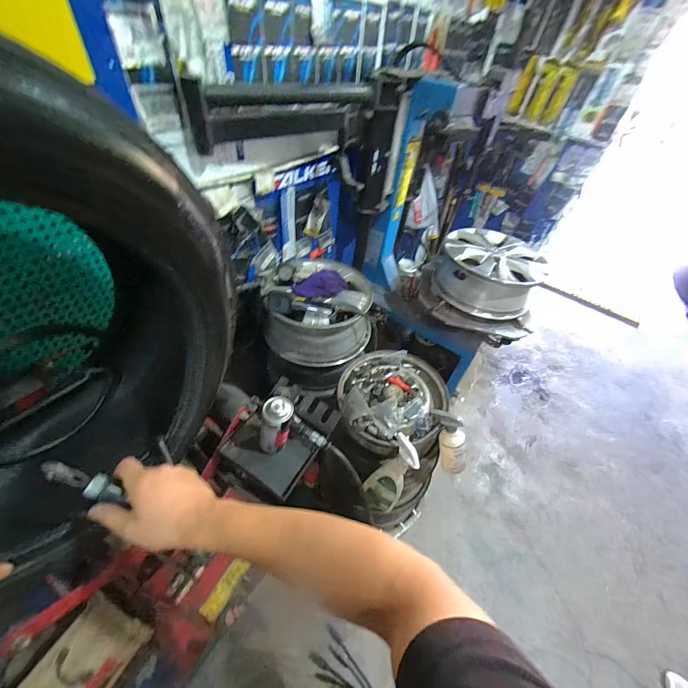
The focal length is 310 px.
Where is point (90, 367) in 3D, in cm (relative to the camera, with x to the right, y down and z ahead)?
(-53.0, 4.9, 64.9)

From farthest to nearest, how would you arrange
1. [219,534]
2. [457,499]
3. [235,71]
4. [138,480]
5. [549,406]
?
[549,406], [457,499], [235,71], [138,480], [219,534]

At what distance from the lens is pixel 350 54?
102.5 cm

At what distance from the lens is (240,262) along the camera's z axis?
3.628 ft

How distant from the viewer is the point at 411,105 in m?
1.116

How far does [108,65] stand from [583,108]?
7.152 ft

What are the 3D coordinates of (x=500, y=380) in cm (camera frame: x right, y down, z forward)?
(101.8, 23.9, 201.3)

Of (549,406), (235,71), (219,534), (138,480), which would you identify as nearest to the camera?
(219,534)

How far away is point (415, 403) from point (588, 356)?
2.062m

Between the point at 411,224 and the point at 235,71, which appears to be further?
the point at 411,224

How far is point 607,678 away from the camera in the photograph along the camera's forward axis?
3.598ft

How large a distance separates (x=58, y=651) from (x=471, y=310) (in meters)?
1.695

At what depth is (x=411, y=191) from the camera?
5.029 feet

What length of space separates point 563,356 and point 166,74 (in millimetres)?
2550

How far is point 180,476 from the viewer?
0.389 meters

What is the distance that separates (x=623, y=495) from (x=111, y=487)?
2196mm

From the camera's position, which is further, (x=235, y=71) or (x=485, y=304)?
(x=485, y=304)

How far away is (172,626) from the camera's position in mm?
986

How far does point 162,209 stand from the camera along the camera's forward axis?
0.409m

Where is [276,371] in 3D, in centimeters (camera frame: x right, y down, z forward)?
(-27.3, 11.1, 125.7)

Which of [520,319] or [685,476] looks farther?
[685,476]

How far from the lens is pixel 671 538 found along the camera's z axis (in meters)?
1.470

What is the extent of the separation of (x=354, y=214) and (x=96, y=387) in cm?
125.6
